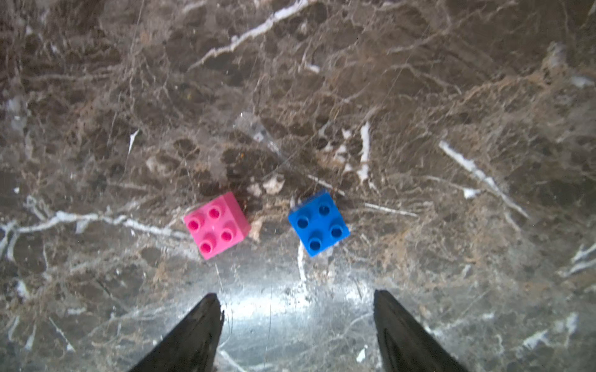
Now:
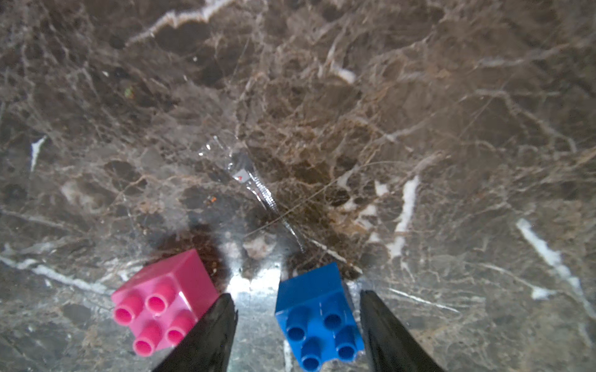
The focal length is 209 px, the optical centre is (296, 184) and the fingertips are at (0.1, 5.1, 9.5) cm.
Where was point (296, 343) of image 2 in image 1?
[303, 229]
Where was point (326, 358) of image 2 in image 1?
[325, 242]
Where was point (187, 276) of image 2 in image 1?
[230, 202]
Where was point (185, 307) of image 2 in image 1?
[231, 219]
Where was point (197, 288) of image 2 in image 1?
[236, 211]
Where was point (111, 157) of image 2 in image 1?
[178, 137]
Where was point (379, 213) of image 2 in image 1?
[348, 150]
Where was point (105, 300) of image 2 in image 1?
[171, 240]
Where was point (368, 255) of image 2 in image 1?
[346, 181]
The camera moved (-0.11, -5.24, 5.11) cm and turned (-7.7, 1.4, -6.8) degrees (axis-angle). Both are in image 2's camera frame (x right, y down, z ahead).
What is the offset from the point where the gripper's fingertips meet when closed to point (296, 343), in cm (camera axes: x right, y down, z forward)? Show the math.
In image 1: (303, 229)
Lens distortion: small
With the camera's turn undone = (303, 229) rotated by (7.7, -1.4, 6.8) degrees = (294, 201)
Disparity in y = 201 − 343 = -142 px
Pixels from centre = 201 − 184 = 17 px
Depth = (focal length × move down − pixels from centre × move ahead) / disparity = (209 × (-5.24) − 17 × 5.11) / (-142) = (-1095.16 − 86.87) / (-142) = -1182.03 / (-142) = 8.3 cm
Right of the camera ≈ 0.0 cm
Down from the camera ≈ 5.8 cm
Offset = (right, down, depth) − fingertips = (0.0, 5.8, 8.3) − (0.1, 5.1, 9.5) = (-0.1, 0.7, -1.2) cm
Between the fingers? yes
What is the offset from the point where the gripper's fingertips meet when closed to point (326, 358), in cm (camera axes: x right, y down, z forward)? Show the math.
In image 1: (325, 242)
Lens distortion: small
With the camera's turn undone = (325, 242) rotated by (7.7, -1.4, 6.8) degrees = (314, 215)
Disparity in y = 215 − 358 = -143 px
Pixels from centre = 215 − 184 = 31 px
Depth = (focal length × move down − pixels from centre × move ahead) / disparity = (209 × (-5.24) − 31 × 5.11) / (-143) = (-1095.16 − 158.41) / (-143) = -1253.57 / (-143) = 8.8 cm
Right of the camera ≈ 1.2 cm
Down from the camera ≈ 6.8 cm
Offset = (right, down, depth) − fingertips = (1.2, 6.8, 8.8) − (0.1, 5.1, 9.5) = (1.1, 1.7, -0.7) cm
Between the fingers? maybe
